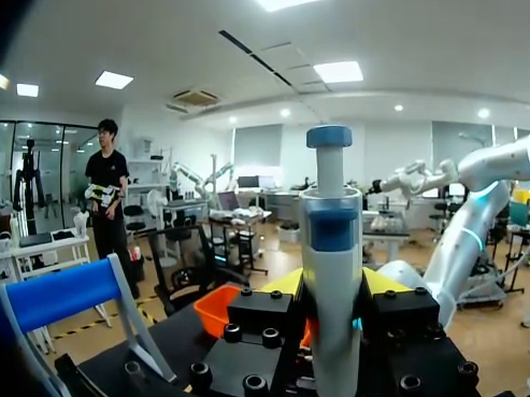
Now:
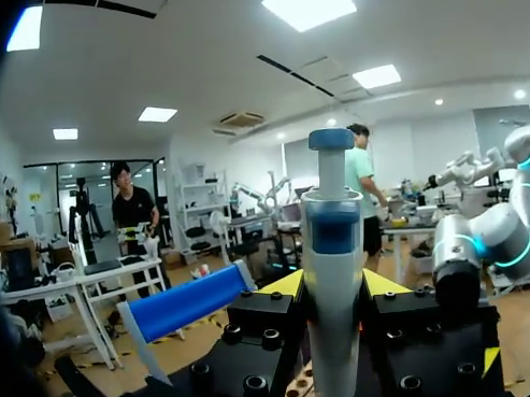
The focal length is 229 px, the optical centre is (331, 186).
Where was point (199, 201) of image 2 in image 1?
[142, 178]
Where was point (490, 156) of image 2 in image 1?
[443, 168]
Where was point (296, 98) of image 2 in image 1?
[252, 82]
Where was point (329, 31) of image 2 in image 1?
[297, 16]
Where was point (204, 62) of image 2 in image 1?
[166, 31]
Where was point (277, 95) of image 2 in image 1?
[234, 76]
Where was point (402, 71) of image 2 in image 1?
[366, 70]
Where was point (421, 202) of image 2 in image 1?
[364, 206]
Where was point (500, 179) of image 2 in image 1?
[450, 192]
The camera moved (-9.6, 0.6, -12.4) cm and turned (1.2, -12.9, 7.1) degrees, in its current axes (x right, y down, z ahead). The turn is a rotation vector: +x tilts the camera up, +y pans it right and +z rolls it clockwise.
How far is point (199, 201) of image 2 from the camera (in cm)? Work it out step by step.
Same point in image 1: (142, 178)
Lens distortion: too large to triangulate
Depth by eye ~ 436.9 cm
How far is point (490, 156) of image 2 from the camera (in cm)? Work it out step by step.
Same point in image 1: (443, 168)
Lens distortion: too large to triangulate
Depth by eye ~ 138.4 cm
